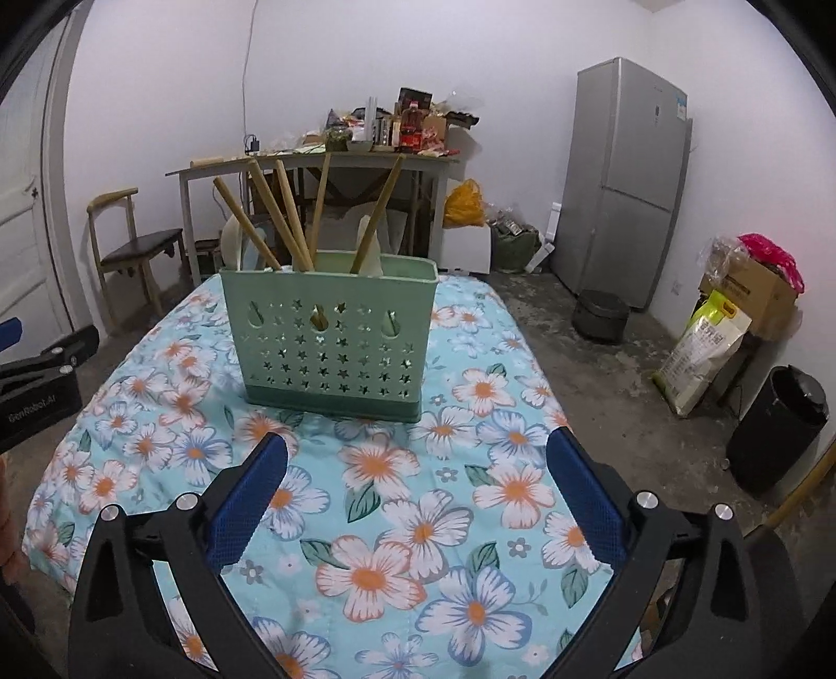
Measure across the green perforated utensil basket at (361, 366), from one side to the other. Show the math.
Real size ≈ 15.4 cm
Opposite edges: (315, 411), (332, 251)
Size in pixels = √((332 − 315)² + (411 − 251)²) = 161 px
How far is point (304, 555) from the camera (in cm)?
17.8
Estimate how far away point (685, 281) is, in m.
1.498
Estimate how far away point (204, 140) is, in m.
1.529
